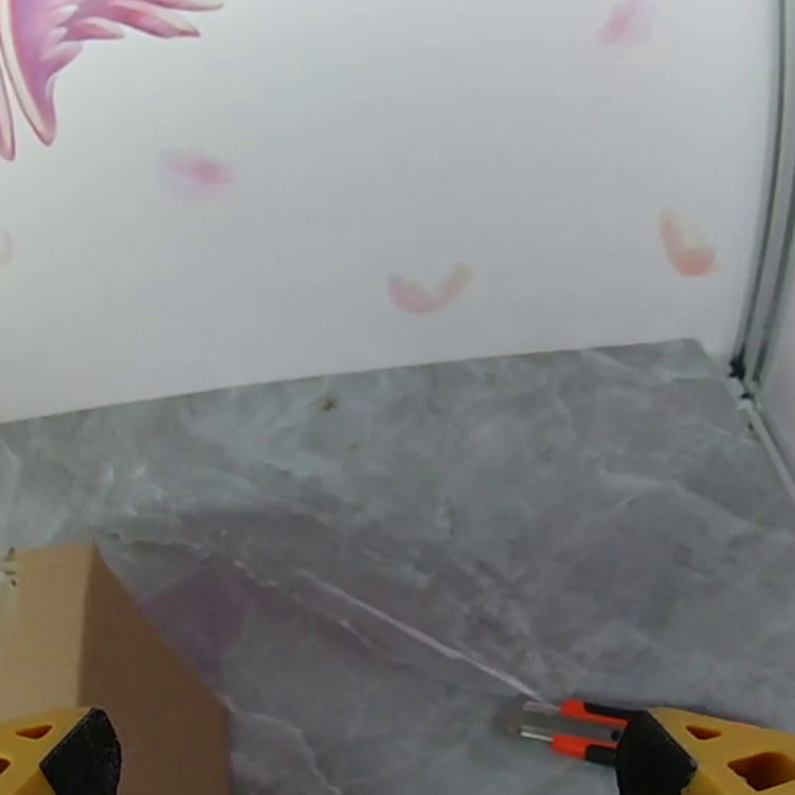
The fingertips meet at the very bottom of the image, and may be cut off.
**Depth to the box at (32, 632), please. In cm, please. A rough figure will do. Say it as you would aloud.**
nineteen centimetres

**Operator question: is the box at (32, 632) to the gripper's left in this view? Reply YES or NO.**
YES

